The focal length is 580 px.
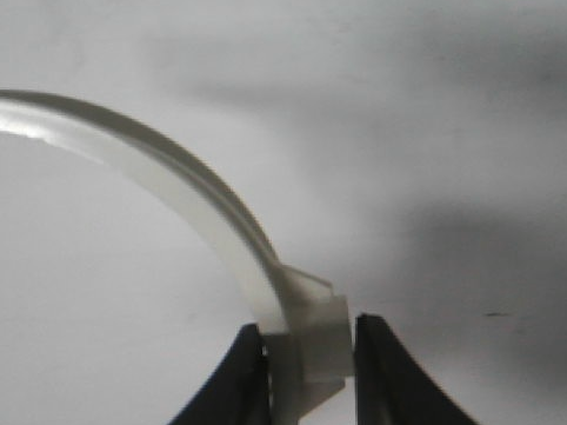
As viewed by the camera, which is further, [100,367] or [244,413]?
[100,367]

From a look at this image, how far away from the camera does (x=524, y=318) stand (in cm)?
19.8

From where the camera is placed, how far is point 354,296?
20.5 cm

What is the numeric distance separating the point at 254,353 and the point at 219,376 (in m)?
0.011

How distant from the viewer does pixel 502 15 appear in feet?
0.596

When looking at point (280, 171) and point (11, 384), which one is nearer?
point (280, 171)

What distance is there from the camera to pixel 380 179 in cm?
19.6

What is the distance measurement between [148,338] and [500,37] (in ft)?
0.529

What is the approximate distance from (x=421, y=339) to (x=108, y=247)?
0.117 m

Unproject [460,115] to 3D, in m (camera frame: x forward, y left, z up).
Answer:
(0.189, -0.058, 0.032)

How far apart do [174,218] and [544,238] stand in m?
0.128

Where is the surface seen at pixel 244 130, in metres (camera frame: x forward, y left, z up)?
(0.199, 0.013, 0.028)

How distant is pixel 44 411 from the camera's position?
230mm

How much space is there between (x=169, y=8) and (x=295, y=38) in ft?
0.142

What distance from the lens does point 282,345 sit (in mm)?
106

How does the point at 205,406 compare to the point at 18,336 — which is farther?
the point at 18,336

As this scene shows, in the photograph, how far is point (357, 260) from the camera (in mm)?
203

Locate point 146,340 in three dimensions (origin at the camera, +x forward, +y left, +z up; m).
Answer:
(0.219, 0.051, -0.048)

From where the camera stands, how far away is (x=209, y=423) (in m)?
0.078

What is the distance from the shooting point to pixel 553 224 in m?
0.191

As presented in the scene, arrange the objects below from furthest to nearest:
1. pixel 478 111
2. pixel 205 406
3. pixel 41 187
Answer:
pixel 41 187, pixel 478 111, pixel 205 406

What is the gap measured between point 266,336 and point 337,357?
1.9cm

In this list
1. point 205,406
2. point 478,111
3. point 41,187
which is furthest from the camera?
point 41,187
